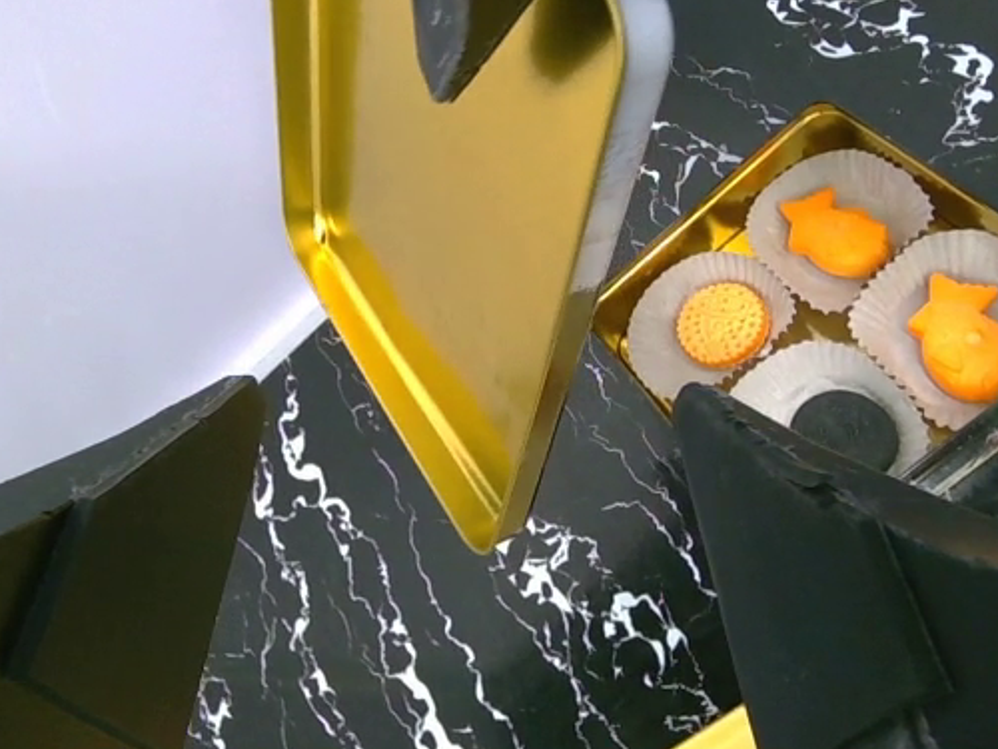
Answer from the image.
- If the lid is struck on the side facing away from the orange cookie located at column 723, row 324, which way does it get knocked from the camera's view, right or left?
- Right
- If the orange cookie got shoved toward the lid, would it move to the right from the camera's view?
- No
